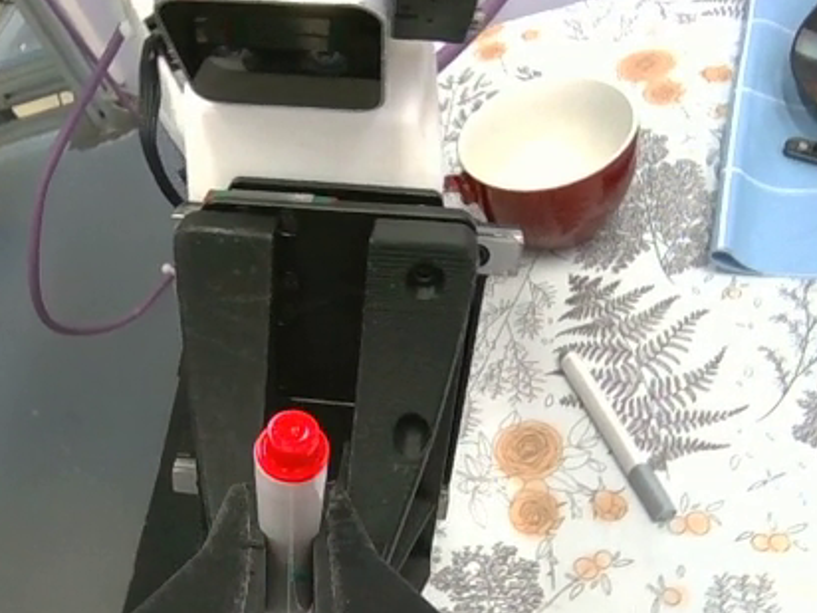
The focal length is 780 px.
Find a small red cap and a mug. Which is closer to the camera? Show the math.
Small red cap: at (292, 449), depth ≈ 10.0 cm
Mug: at (548, 151), depth ≈ 51.5 cm
Comparison: 10.0 < 51.5
Closer: small red cap
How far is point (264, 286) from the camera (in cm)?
16.6
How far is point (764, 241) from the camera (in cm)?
47.6
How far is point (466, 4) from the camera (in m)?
0.138
